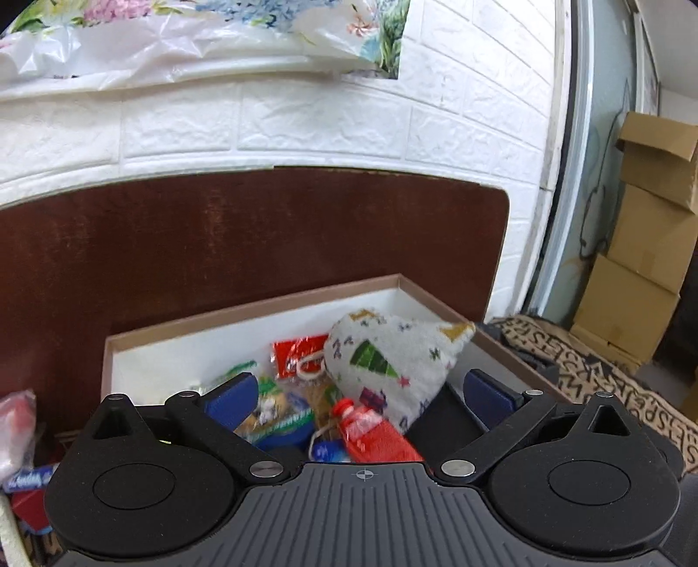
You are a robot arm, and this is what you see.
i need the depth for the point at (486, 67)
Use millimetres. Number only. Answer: 367
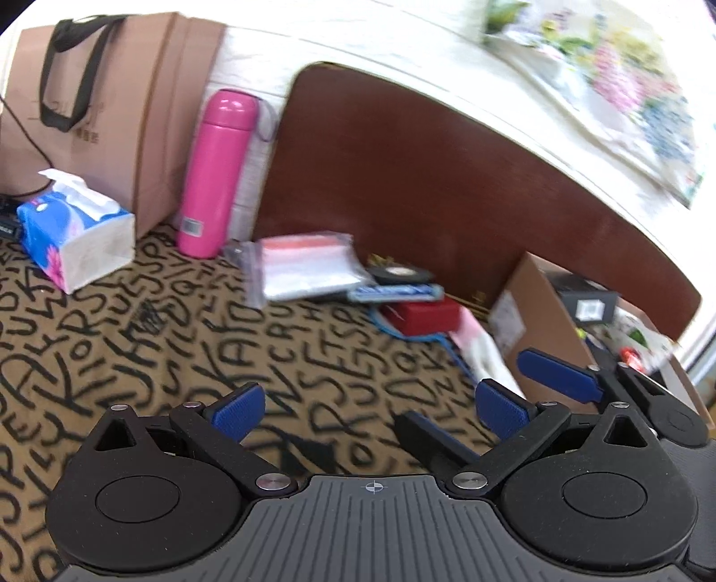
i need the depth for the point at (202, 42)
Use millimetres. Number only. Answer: 249
